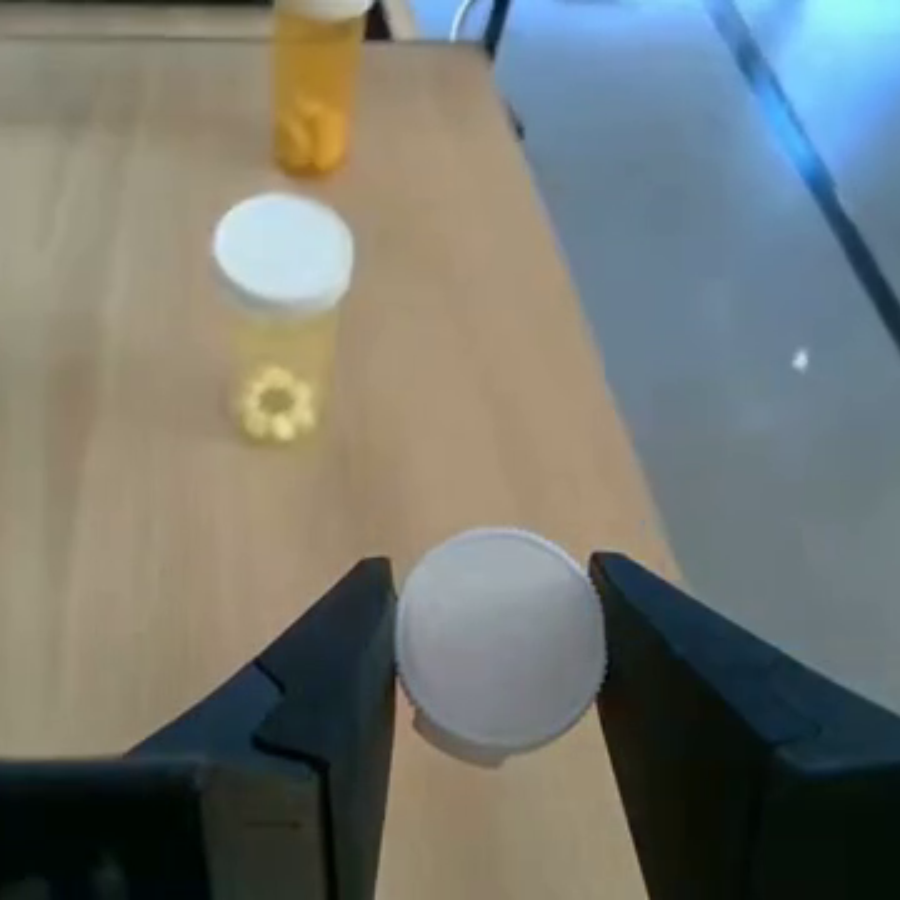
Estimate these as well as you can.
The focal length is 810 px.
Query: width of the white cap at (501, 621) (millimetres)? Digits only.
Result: 24
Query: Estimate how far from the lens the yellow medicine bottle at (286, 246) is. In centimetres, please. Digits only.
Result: 15.3
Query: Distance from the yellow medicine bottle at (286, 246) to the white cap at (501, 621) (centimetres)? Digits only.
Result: 8.9
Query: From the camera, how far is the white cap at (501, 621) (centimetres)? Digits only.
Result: 9.6
